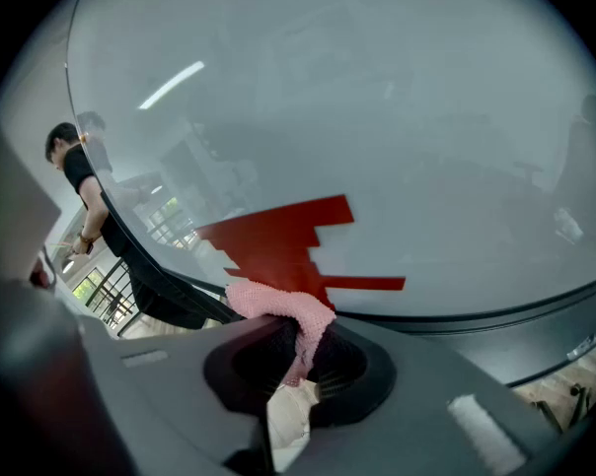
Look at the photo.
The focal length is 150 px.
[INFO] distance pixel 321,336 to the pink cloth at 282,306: 3 cm
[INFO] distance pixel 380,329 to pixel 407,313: 4 cm
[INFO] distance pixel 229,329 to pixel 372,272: 8 cm
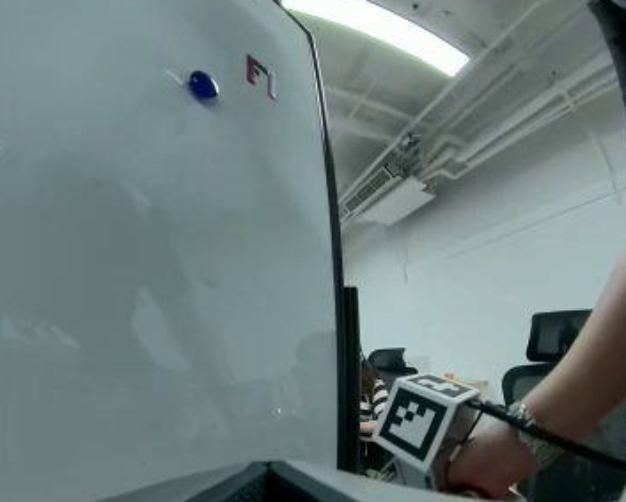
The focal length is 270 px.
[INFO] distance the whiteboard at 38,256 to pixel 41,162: 6 cm
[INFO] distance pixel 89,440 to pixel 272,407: 15 cm
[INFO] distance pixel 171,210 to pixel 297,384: 19 cm
